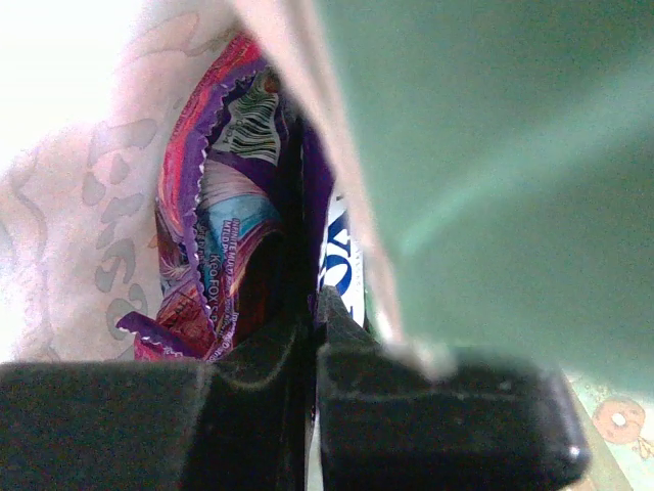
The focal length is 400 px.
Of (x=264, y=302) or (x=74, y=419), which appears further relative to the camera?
(x=264, y=302)

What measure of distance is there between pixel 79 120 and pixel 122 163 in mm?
22

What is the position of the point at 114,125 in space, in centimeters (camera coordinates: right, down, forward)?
(-8.8, -4.7, 15.9)

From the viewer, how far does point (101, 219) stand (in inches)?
6.72

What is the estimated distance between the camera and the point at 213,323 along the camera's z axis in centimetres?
11.4

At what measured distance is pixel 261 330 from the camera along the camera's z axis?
97mm

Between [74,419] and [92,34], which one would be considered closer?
[74,419]

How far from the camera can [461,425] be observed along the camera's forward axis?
31 mm

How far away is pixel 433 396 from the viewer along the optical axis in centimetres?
3.2

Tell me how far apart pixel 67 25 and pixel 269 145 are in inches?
3.42

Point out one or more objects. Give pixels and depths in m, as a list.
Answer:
- purple packet (220,234): 0.114 m

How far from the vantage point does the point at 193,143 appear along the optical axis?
0.395 ft

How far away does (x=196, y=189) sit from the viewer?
11.7cm

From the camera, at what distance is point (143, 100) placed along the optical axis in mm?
160

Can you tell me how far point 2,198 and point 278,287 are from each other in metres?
0.116

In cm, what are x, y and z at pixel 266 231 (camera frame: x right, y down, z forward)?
(-2.0, -0.3, 11.7)

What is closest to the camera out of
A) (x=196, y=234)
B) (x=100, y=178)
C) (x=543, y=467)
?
(x=543, y=467)
